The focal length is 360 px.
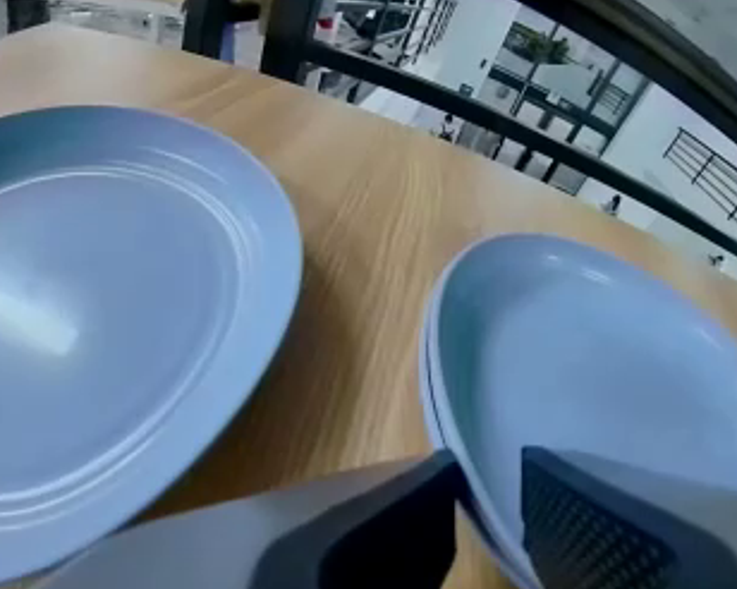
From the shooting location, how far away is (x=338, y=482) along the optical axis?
0.088 metres

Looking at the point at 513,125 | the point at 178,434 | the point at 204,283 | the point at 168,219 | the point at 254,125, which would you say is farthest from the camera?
the point at 513,125

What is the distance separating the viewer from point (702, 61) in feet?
0.973

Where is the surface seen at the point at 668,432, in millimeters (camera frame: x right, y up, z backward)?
(164, -84, -152)

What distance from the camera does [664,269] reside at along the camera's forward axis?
33.6 cm

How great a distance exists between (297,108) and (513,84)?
260.49 inches

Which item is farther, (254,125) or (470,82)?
(470,82)

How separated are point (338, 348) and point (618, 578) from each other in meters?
0.140

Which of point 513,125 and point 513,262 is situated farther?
point 513,125

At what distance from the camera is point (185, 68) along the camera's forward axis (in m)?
0.359

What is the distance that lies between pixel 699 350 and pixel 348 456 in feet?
0.766

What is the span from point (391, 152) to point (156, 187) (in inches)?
8.22

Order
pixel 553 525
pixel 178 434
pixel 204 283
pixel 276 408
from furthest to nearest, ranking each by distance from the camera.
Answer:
1. pixel 204 283
2. pixel 276 408
3. pixel 178 434
4. pixel 553 525

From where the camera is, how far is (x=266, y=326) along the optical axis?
0.137m

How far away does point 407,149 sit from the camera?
0.348 metres

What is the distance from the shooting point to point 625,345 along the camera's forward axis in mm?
188

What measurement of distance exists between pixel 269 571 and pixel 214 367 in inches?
3.74

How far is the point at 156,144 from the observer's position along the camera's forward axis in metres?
0.211

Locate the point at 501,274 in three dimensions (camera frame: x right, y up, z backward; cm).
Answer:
(7.4, 1.1, -19.3)

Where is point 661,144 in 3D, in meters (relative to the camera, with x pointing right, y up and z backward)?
(5.411, 2.917, -5.003)

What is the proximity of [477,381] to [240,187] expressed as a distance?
15.7 centimetres

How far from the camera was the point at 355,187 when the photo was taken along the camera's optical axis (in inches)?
10.73

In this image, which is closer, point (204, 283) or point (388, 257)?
point (204, 283)
